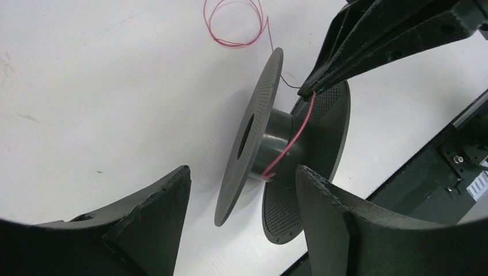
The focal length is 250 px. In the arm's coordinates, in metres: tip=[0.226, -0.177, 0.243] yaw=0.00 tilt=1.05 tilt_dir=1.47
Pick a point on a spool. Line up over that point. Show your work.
Spool: pixel (329, 129)
Going straight down, the gripper lands at: (227, 176)
Offset right in the picture ≈ 0.083 m
Offset up in the picture ≈ 0.040 m
Picture right, in the arm's axes = (cos(yaw), sin(yaw)) = (cos(0.00), sin(0.00)) = (1.000, 0.000)
Picture up, in the arm's axes = (-sin(yaw), cos(yaw)) = (0.000, 1.000)
Move = offset right × picture right + offset up × picture up = 0.083 × (1.000, 0.000) + 0.040 × (0.000, 1.000) = (0.083, 0.040) m
Target = tip + move = (0.226, -0.177) + (0.083, 0.040) = (0.309, -0.137) m
Distance to move = √(0.083² + 0.040²) = 0.092 m
Lined up before the move (within 0.02 m)? 0.092 ≥ 0.02, so no
